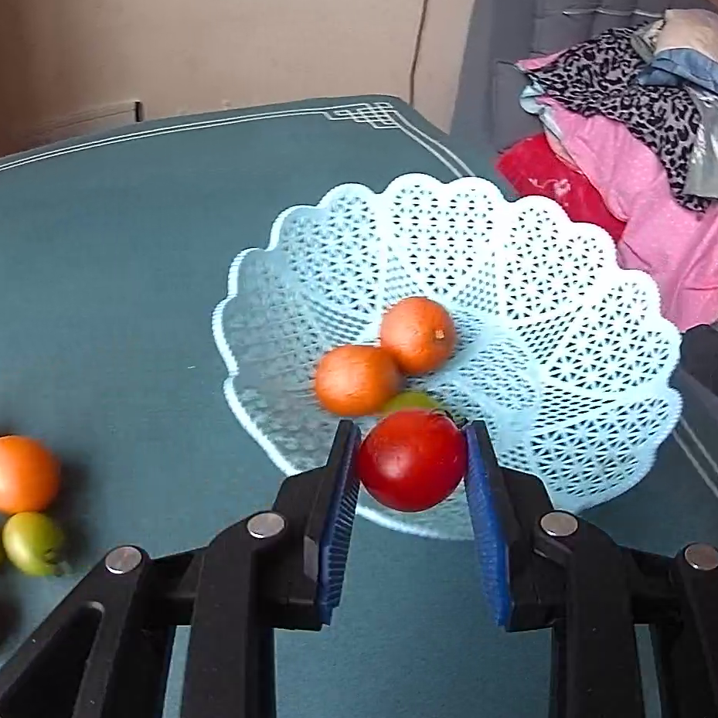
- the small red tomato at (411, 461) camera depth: 110mm
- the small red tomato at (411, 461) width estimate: 28mm
